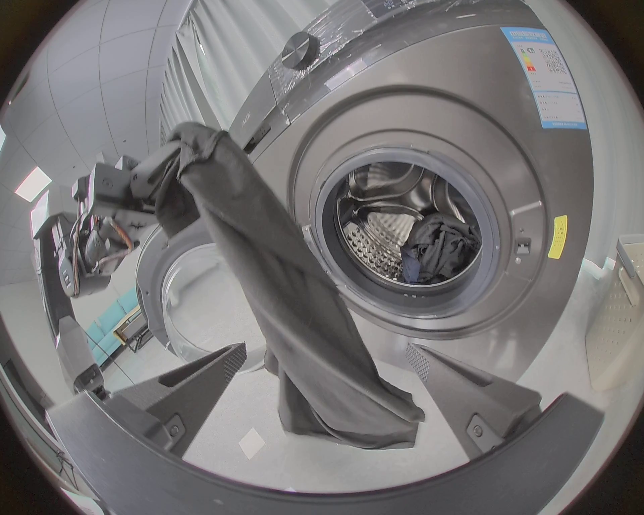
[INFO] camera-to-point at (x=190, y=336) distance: 34 centimeters
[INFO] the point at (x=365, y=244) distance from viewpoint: 63 centimeters
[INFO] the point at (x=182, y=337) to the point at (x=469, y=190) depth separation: 17 centimeters
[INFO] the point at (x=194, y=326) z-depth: 34 centimeters
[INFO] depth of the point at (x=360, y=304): 43 centimeters
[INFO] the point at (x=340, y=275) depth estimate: 40 centimeters
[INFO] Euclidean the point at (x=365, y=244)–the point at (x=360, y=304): 27 centimeters
